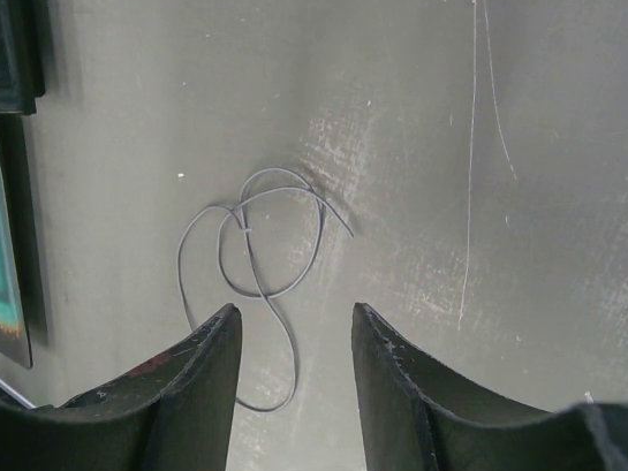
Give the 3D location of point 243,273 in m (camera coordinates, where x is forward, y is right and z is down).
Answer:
(0.263, -0.041, 0.022)

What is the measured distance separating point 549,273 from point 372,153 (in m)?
0.091

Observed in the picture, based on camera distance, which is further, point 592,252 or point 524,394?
point 524,394

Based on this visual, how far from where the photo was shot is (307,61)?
0.698 feet

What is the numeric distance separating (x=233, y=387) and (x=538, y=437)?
0.101 metres

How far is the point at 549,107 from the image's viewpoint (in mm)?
171

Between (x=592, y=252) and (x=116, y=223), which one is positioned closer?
(x=592, y=252)

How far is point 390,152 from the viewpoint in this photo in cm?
20.5

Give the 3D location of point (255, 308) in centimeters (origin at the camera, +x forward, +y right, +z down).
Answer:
(26.6, -3.5, 4.3)

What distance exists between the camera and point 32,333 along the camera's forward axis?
1.314 feet

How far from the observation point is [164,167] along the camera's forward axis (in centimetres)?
27.2

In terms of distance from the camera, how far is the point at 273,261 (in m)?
0.251

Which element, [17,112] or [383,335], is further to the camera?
[17,112]

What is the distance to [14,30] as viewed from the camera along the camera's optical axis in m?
0.267

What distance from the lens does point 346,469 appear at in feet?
0.863

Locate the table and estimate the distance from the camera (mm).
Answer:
[515,144], 180 mm

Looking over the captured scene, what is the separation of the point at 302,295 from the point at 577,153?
145mm

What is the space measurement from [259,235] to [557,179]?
14.7cm
